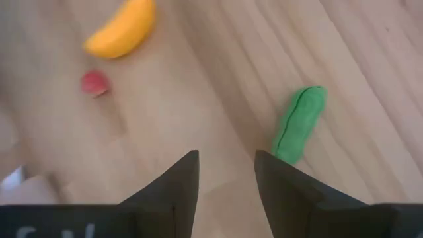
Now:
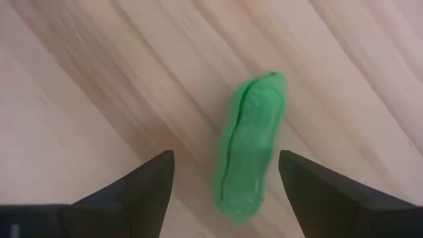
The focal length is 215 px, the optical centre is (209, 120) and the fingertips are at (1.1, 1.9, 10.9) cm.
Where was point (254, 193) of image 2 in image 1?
[298, 150]
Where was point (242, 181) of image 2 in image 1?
[292, 142]
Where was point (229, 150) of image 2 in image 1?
[286, 125]
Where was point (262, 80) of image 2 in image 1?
[312, 89]
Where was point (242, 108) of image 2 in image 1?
[298, 102]
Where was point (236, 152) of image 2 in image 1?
[291, 126]
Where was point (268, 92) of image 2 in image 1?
[315, 96]
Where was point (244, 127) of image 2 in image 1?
[298, 113]
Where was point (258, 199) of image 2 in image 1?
[300, 154]
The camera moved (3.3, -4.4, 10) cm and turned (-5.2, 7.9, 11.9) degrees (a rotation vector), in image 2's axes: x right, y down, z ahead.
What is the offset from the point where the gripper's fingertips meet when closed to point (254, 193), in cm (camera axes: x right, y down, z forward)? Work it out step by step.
Same point in image 1: (298, 150)
Lens distortion: small
With the camera's turn undone = (298, 150) rotated by (5.2, -7.9, -11.9) degrees = (267, 114)
Disparity in y = 114 - 193 = -79 px
Pixels from centre = 114 - 120 = -6 px
Depth = (focal length × move down - pixels from centre × move ahead) / disparity = (215 × (-4.4) - (-6) × 10) / (-79) = (-946 - (-60)) / (-79) = -886 / (-79) = 11.2 cm
Right of the camera = (x - centre x) × depth / focal length = (254 - 209) × 11.2 / 215 = 2.3 cm
Down from the camera = (y - centre y) × depth / focal length = (193 - 120) × 11.2 / 215 = 3.8 cm
From the fingertips = (right, down, depth) - fingertips = (2.3, 3.8, 11.2) - (1.1, 1.9, 10.9) = (1.2, 1.9, 0.3) cm
If I closed now, would that point be between the fingertips? no
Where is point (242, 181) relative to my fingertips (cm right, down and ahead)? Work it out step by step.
Same point in image 1: (292, 142)
Lens distortion: small
With the camera's turn undone = (292, 142) rotated by (5.2, -7.9, -11.9) degrees = (260, 108)
Disparity in y = 108 - 181 = -73 px
Pixels from centre = 108 - 120 = -12 px
Depth = (focal length × move down - pixels from centre × move ahead) / disparity = (215 × (-4.4) - (-12) × 10) / (-73) = (-946 - (-120)) / (-73) = -826 / (-73) = 11.3 cm
Right of the camera = (x - centre x) × depth / focal length = (242 - 209) × 11.3 / 215 = 1.7 cm
Down from the camera = (y - centre y) × depth / focal length = (181 - 120) × 11.3 / 215 = 3.2 cm
From the fingertips = (right, down, depth) - fingertips = (1.7, 3.2, 11.3) - (1.1, 1.9, 10.9) = (0.6, 1.3, 0.4) cm
If I closed now, would that point be between the fingertips? maybe
